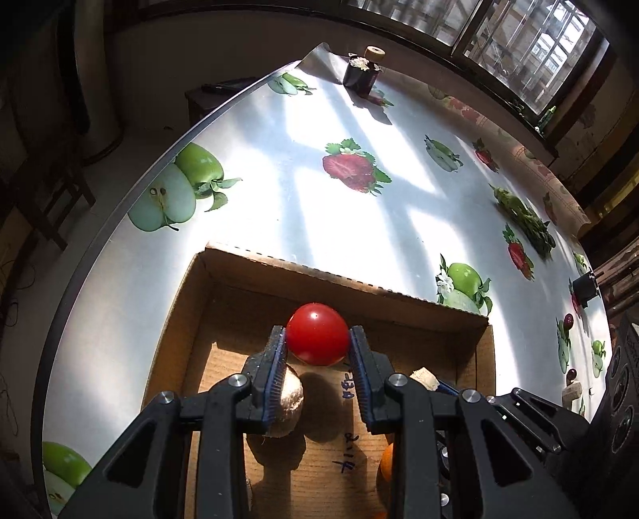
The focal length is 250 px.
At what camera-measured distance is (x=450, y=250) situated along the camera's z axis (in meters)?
0.221

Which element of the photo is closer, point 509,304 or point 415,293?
point 415,293

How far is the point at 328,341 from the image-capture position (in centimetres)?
10.4

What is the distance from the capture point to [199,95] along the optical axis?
0.710m

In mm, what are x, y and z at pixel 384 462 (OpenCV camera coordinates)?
(40, 115, 109)

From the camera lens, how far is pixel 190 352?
125 millimetres

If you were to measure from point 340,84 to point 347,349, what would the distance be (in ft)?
1.498

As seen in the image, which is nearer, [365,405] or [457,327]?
[365,405]

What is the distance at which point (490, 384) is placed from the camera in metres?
0.128

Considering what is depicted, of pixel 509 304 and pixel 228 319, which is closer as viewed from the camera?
pixel 228 319

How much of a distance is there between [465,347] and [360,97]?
0.410m

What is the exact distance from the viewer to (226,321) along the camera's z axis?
0.459 ft

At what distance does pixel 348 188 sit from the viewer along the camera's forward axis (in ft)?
0.730

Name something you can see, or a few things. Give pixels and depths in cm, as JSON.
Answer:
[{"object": "open cardboard box", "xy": [344, 282], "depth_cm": 13.1}, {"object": "dark cup", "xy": [362, 76], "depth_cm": 32.7}, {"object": "red tomato", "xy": [318, 333], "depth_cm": 10.3}]

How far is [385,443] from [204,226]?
0.196 meters

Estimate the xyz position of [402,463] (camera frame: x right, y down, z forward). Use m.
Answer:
(0.021, 0.048, 0.044)

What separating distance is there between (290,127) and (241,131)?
0.064 meters

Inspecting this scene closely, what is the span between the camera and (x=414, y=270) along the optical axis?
0.198 m
